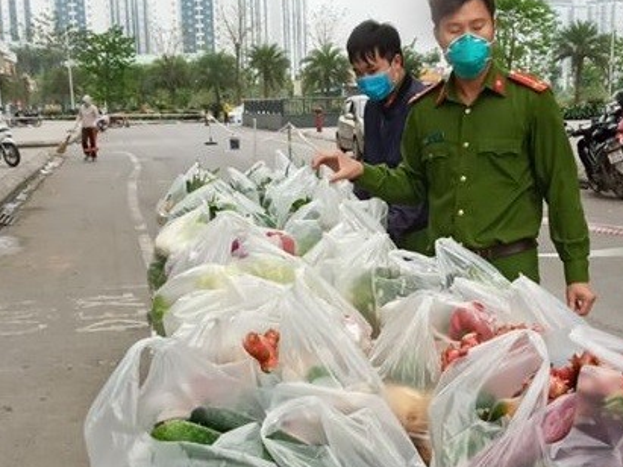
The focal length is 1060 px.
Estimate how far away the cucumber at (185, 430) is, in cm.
189.7
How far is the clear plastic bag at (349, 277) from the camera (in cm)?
313.1
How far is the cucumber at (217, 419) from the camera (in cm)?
200.4
